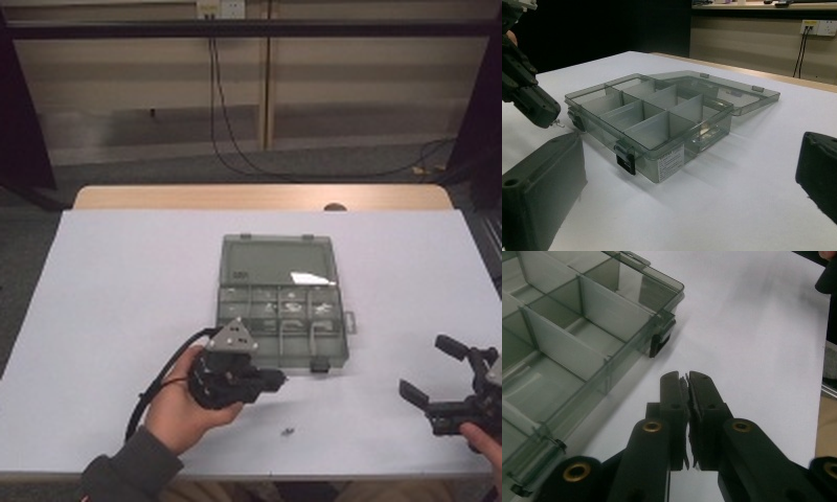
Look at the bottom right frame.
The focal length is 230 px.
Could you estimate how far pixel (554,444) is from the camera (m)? 0.103 metres.
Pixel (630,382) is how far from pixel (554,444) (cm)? 7.5 centimetres.
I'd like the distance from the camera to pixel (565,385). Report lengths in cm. 15.3 centimetres.
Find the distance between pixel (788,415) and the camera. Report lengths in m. 0.187 metres.
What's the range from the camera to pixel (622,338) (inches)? 7.3 inches.
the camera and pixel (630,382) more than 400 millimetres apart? No.
